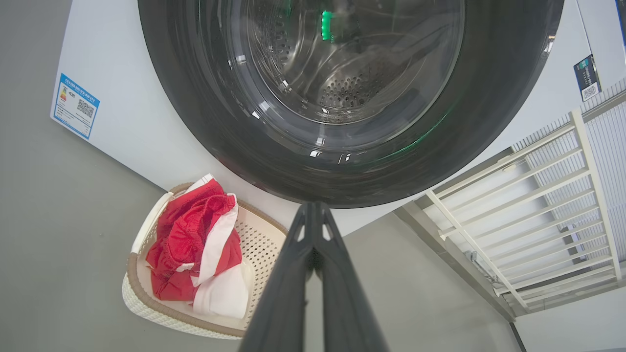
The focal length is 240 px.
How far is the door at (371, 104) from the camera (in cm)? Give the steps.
Physical size ~ 45.7 cm
Opposite edges: (172, 104), (522, 104)
Size in pixels = 522 - 172 = 350 px
Depth = focal length * physical size / size in pixels = 240 * 45.7 / 350 = 31.3 cm
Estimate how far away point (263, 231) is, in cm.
51.8
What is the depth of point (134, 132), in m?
0.414
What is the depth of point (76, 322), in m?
0.315
